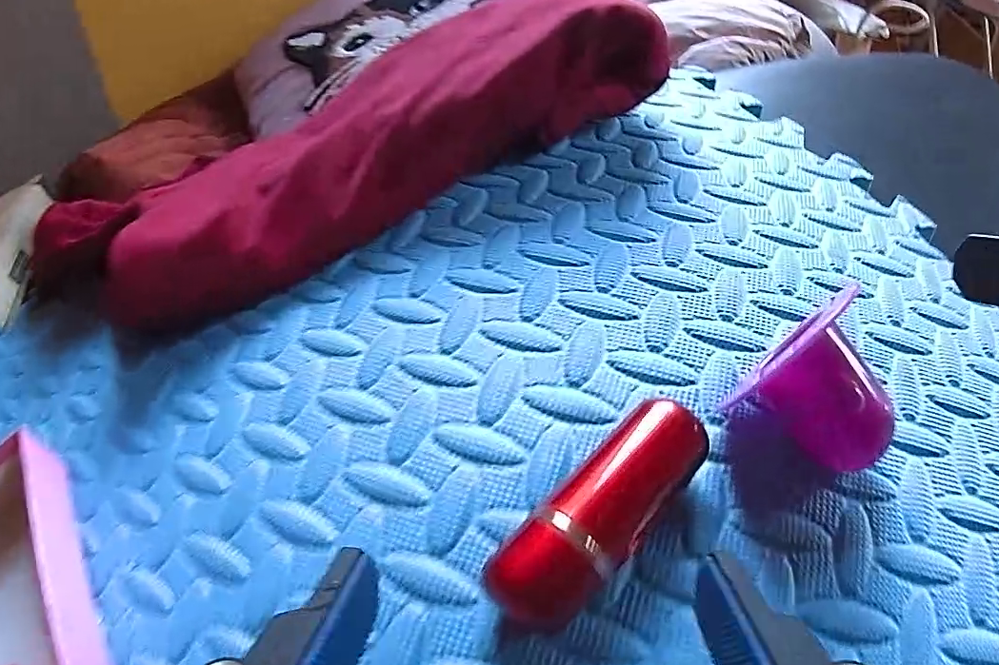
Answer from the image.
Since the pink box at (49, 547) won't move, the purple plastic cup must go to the left in the image to meet it.
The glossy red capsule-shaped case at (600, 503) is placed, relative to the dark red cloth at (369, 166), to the right in this shot.
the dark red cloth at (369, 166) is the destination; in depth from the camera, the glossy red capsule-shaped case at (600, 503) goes farther
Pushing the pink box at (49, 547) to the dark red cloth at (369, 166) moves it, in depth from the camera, farther
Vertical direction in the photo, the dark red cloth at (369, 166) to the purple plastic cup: down.
